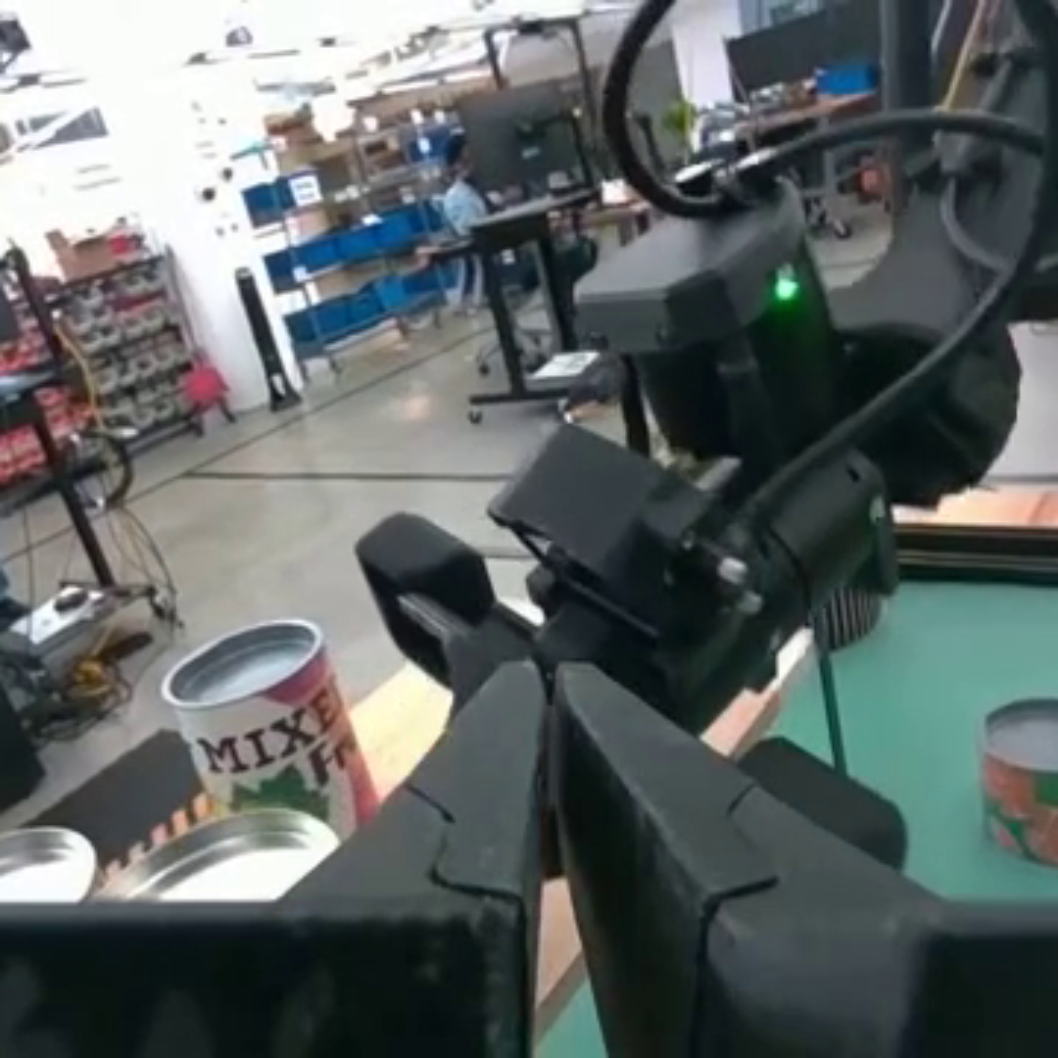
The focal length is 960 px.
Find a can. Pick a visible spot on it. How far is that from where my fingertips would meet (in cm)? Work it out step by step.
Where the fingertips would meet: pixel (549, 704), depth ≈ 11.0 cm
Can: pixel (254, 692), depth ≈ 34.1 cm
Ahead = object depth − fingertip depth = 34.1 − 11.0 = 23.1 cm
Right of the fingertips ≈ -8.4 cm
Down from the fingertips ≈ 3.6 cm
Distance = √(ahead² + right² + down²) = √(23.1² + (-8.4)² + 3.6²) = 24.8 cm
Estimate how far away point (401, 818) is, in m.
0.069
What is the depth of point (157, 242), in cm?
560.0
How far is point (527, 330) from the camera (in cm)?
525.3
